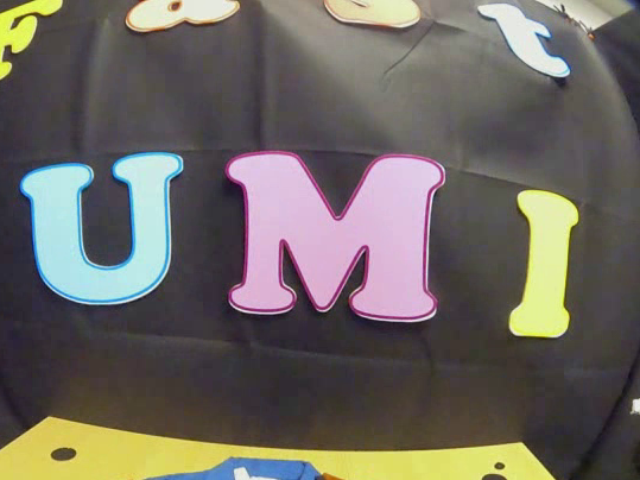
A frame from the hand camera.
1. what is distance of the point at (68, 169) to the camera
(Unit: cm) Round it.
Around 60 centimeters
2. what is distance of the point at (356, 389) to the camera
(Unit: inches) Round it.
Around 26 inches
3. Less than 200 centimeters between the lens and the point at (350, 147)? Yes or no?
Yes
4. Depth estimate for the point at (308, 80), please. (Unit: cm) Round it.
Around 62 centimeters
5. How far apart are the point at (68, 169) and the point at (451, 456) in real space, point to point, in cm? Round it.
Around 102 centimeters
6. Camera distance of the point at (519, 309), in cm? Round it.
Around 64 centimeters
